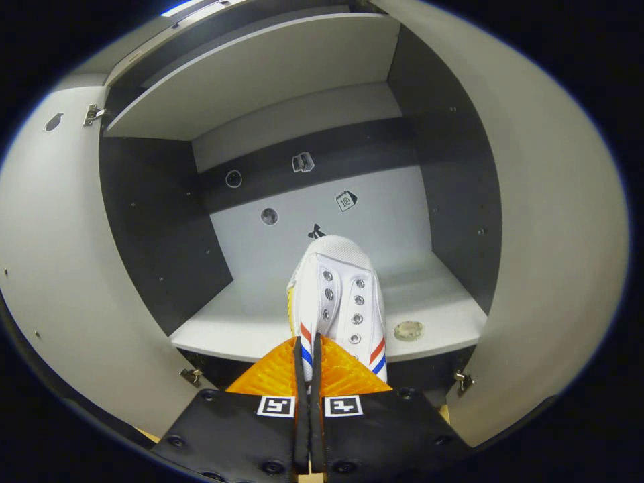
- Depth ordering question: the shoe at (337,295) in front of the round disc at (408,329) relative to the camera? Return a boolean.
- true
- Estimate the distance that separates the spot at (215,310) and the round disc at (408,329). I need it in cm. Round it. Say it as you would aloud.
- thirty-five centimetres
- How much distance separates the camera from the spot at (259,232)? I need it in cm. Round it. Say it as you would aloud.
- forty-six centimetres
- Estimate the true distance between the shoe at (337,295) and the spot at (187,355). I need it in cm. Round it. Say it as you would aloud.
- thirty-five centimetres
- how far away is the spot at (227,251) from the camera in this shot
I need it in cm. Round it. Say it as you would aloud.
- forty-nine centimetres
